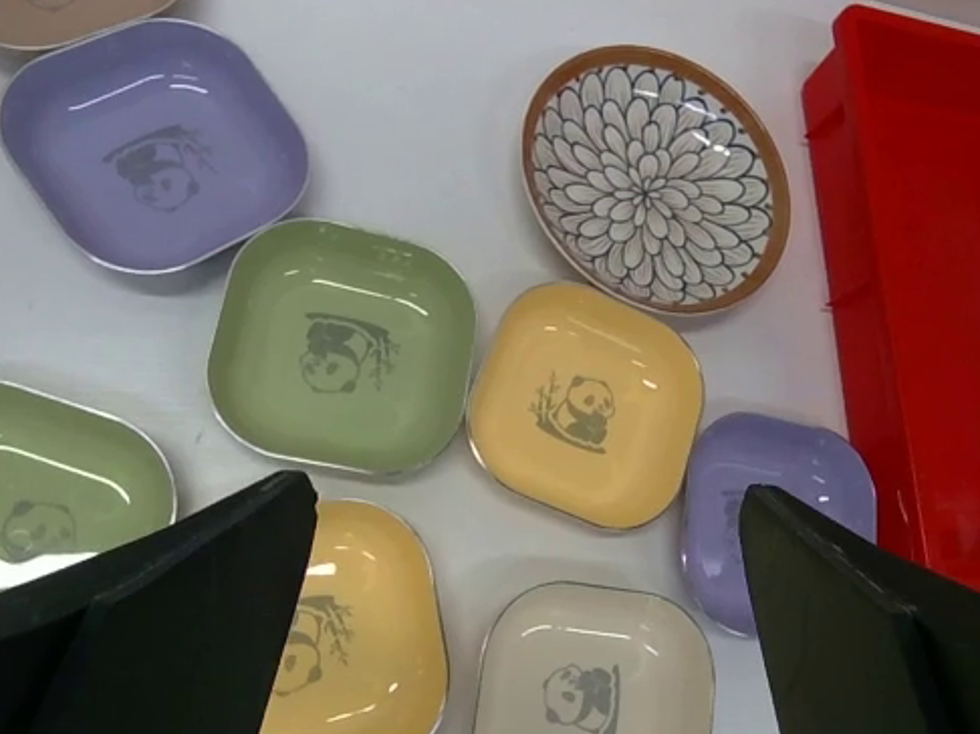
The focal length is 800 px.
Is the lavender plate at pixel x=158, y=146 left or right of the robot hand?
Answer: left
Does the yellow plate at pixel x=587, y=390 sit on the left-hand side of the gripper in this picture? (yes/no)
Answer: no
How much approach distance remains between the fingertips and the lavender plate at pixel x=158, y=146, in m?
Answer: roughly 0.336 m
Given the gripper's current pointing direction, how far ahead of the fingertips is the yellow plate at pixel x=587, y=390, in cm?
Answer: roughly 26.0 cm
